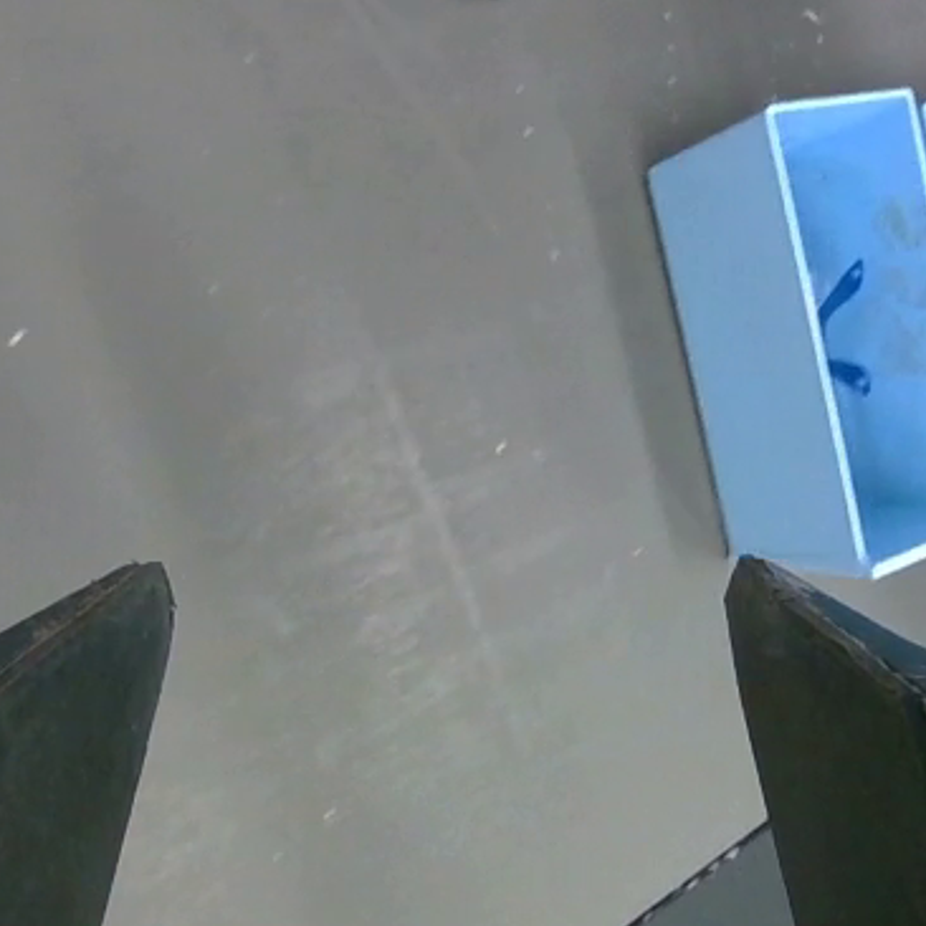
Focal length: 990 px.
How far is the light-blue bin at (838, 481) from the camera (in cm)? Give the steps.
Real size ≈ 16.7 cm
Edge pixels: (774, 105), (874, 575)
Size in the image = √((874 − 774)² + (575 − 105)²) = 481 px
Distance = focal length × real size ÷ size in the image = 990 × 16.7 ÷ 481 = 34.4 cm
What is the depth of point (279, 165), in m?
0.34
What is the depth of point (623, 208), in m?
0.40
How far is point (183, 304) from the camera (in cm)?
32.0
